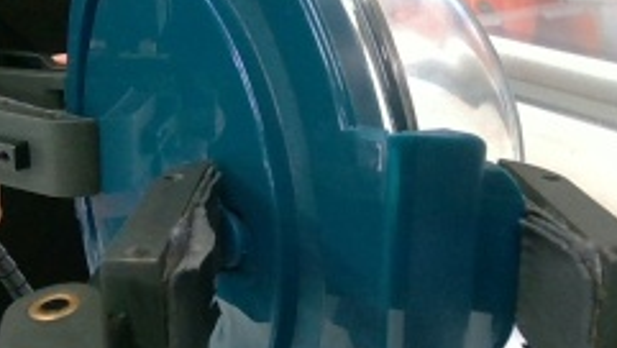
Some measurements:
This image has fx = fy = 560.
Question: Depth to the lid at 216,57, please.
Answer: 0.099 m

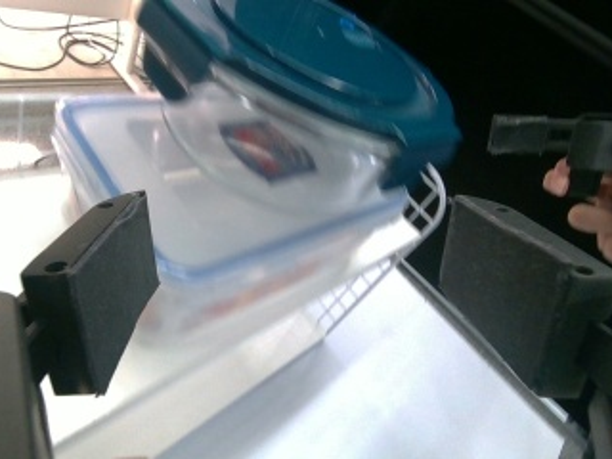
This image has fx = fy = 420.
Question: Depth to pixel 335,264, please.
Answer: 0.288 m

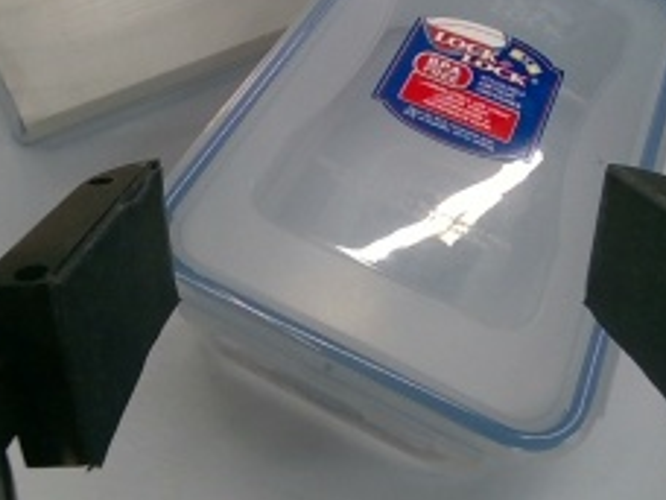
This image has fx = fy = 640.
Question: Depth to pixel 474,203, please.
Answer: 0.175 m

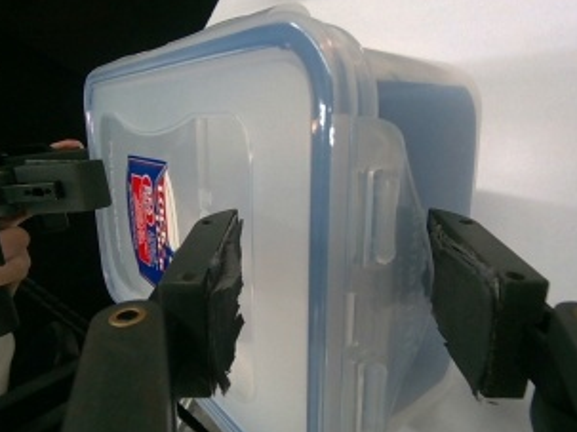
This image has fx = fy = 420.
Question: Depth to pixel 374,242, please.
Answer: 0.078 m

